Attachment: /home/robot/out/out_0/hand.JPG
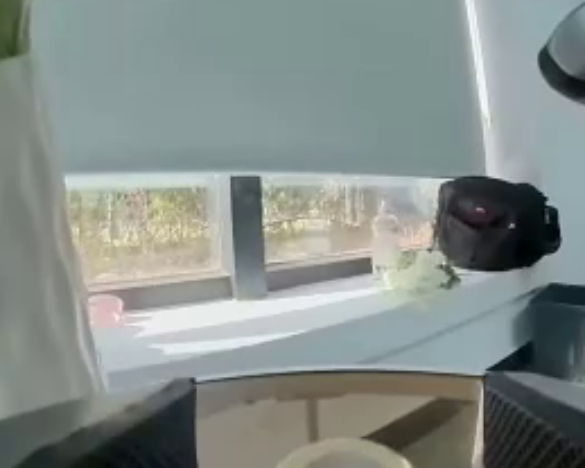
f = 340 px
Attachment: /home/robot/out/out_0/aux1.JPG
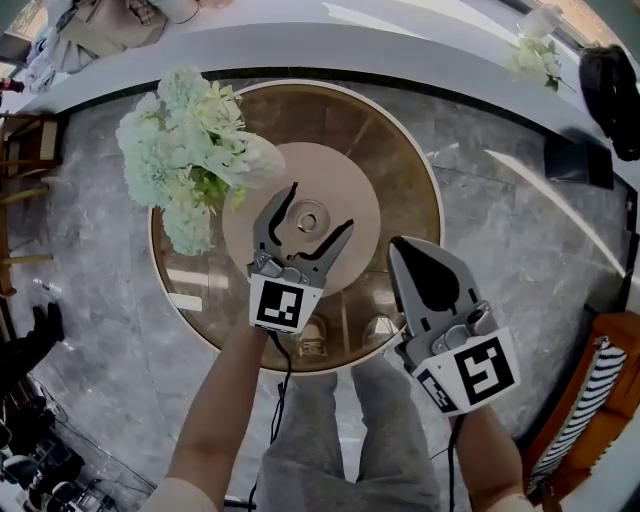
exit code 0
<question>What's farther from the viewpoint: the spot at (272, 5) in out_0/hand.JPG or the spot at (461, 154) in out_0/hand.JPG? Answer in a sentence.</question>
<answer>Seen from the camera, of the spot at (272, 5) in out_0/hand.JPG and the spot at (461, 154) in out_0/hand.JPG the further one is the spot at (461, 154) in out_0/hand.JPG.</answer>
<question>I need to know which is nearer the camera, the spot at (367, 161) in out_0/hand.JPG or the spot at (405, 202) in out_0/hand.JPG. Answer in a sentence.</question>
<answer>Comparing the spot at (367, 161) in out_0/hand.JPG and the spot at (405, 202) in out_0/hand.JPG, the smaller distance from the camera belongs to the spot at (367, 161) in out_0/hand.JPG.</answer>
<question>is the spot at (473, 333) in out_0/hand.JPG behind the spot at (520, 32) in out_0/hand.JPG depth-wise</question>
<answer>no</answer>
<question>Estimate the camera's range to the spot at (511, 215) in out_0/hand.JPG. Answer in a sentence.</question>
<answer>The camera's distance to the spot at (511, 215) in out_0/hand.JPG comes out to 81.6 cm.</answer>
